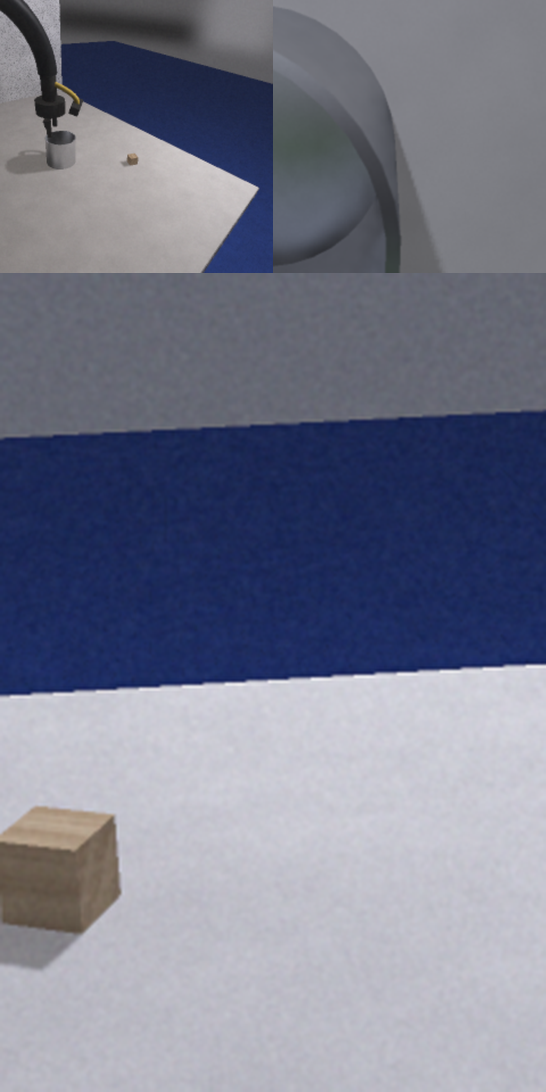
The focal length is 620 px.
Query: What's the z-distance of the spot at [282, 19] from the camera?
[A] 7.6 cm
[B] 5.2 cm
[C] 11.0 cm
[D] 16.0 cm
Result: [D] 16.0 cm
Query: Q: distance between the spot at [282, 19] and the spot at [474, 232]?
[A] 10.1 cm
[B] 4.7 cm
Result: [A] 10.1 cm
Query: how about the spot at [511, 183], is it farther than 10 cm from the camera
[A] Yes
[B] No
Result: [A] Yes
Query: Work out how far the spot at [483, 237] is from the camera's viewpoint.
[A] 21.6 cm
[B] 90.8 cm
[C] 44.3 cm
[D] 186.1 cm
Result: [A] 21.6 cm
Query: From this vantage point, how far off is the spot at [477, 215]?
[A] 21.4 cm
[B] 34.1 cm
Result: [A] 21.4 cm
